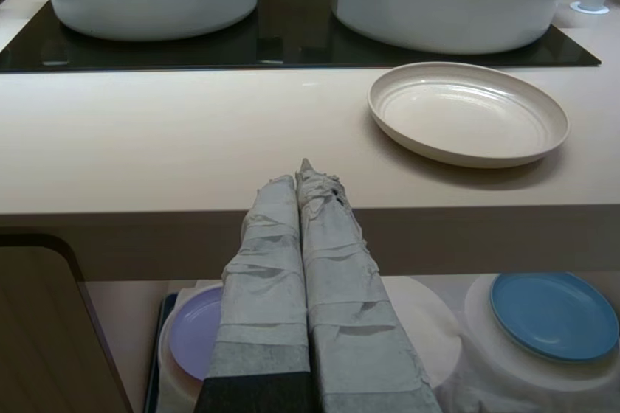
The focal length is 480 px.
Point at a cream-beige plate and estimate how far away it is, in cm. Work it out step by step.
Position in the image: (464, 113)
Endpoints: (368, 97), (567, 133)
Span in pixels = √((567 - 368)² + (133 - 97)²) = 202 px
Real span ≈ 19.6 cm
Depth = focal length · real span / span in pixels = 480 · 19.6 / 202 = 46.6 cm
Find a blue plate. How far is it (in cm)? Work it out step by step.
Position in the image: (556, 315)
Endpoints: (497, 317), (616, 317)
Span in pixels = 616 - 497 = 119 px
Real span ≈ 18.6 cm
Depth = focal length · real span / span in pixels = 480 · 18.6 / 119 = 75.0 cm
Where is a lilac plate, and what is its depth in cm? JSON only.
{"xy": [195, 326], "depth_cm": 78.5}
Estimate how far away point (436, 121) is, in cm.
50.5
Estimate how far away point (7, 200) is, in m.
0.412
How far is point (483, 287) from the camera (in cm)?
84.2
